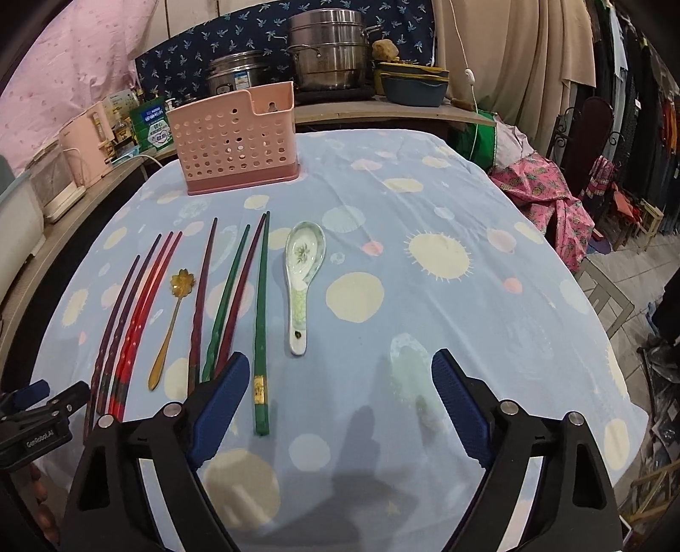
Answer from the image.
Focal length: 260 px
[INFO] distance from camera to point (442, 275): 21.7 centimetres
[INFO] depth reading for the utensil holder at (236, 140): 30.0 centimetres
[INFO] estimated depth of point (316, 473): 12.1 centimetres
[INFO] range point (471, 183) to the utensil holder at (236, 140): 34.1 centimetres
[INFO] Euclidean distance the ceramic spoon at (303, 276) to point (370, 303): 6.2 centimetres
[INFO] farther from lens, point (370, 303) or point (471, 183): Point (471, 183)
